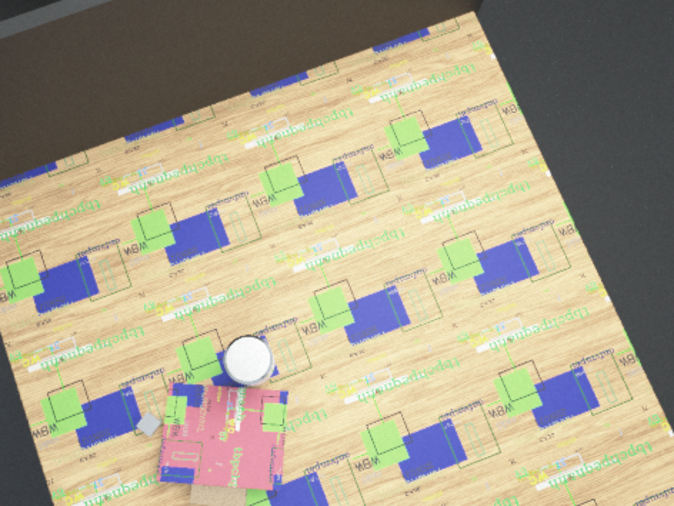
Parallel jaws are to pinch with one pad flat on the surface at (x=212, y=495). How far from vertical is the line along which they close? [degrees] About 0°
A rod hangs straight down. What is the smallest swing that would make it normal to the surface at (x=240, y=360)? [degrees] About 0°
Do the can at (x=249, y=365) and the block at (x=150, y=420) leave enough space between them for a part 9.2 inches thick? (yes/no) No
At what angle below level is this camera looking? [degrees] About 77°
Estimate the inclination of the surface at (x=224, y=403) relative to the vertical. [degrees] About 78°
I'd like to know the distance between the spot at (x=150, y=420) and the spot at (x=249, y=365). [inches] About 7.8 inches
